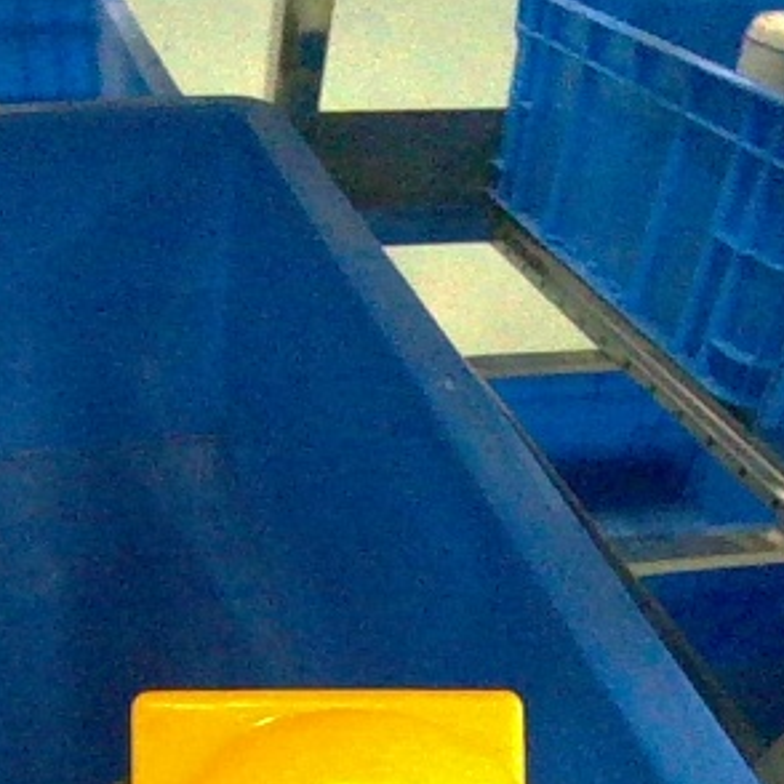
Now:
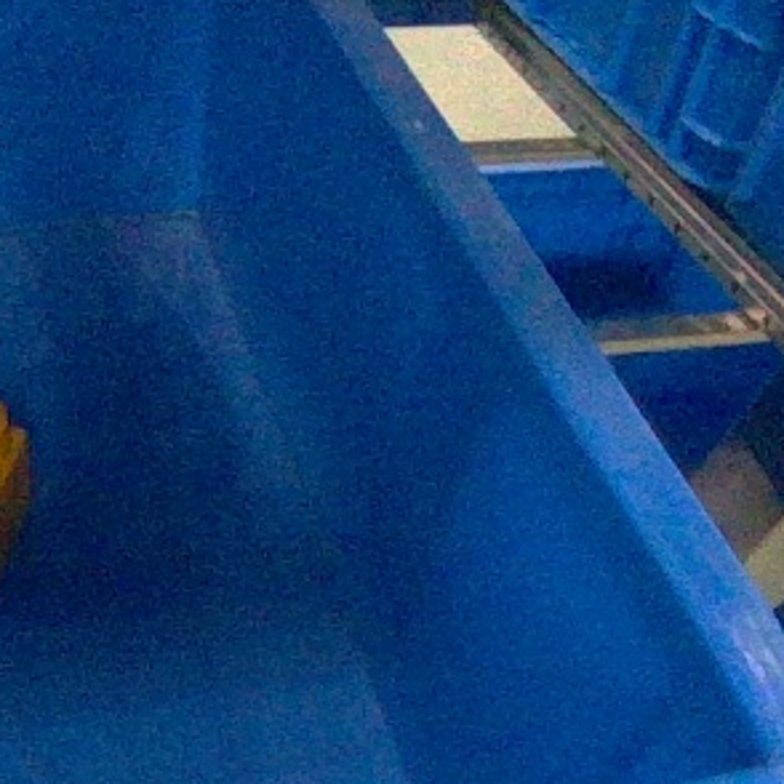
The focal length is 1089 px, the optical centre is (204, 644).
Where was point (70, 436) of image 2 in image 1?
[77, 678]
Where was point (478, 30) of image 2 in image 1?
[493, 247]
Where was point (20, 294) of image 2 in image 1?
[30, 523]
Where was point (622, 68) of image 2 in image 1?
[643, 286]
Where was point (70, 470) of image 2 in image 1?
[75, 718]
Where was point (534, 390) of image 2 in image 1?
[599, 700]
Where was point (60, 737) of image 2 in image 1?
out of view
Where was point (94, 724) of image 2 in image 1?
out of view
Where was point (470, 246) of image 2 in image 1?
[514, 523]
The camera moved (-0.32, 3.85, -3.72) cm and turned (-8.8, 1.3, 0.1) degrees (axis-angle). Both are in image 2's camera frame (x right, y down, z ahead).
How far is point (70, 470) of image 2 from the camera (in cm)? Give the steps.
Same point in image 1: (75, 718)
Lens distortion: small
With the camera's turn undone = (75, 718) rotated by (8.8, -1.3, -0.1) degrees = (50, 551)
Disparity in y = 551 − 470 = 81 px
Pixels from centre = 551 − 644 = -93 px
Depth = (focal length × move down − pixels from centre × move ahead) / disparity = (1089 × 3.85 − (-93) × (-3.72)) / 81 = (4192.65 − 345.96) / 81 = 3846.69 / 81 = 47.5 cm
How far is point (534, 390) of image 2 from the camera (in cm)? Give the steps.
Same point in image 1: (599, 700)
Lens distortion: small
With the camera's turn undone = (599, 700) rotated by (8.8, -1.3, -0.1) degrees = (573, 532)
Disparity in y = 532 − 390 = 142 px
Pixels from centre = 532 − 644 = -112 px
Depth = (focal length × move down − pixels from centre × move ahead) / disparity = (1089 × 3.85 − (-112) × (-3.72)) / 142 = (4192.65 − 416.64) / 142 = 3776.01 / 142 = 26.6 cm
